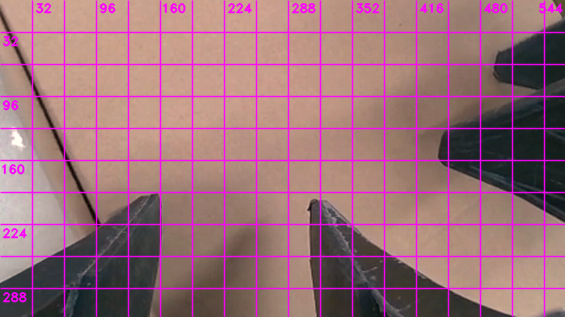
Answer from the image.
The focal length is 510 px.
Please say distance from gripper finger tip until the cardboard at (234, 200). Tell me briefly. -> The straight-line distance between the gripper tips and the cardboard at (234, 200) is 1.9 centimetres.
